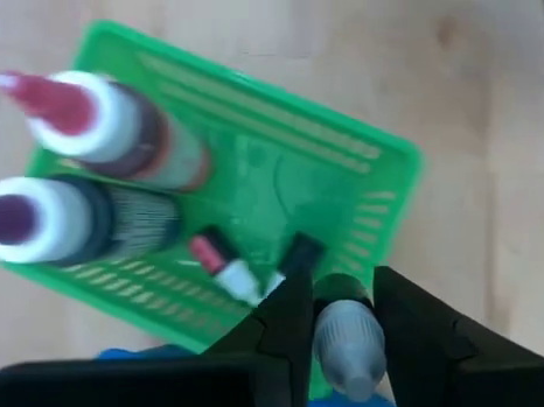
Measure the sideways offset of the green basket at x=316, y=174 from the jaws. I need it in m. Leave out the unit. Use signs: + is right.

-0.006

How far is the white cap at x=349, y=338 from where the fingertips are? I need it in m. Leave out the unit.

0.029

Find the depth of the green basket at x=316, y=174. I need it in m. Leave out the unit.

0.209

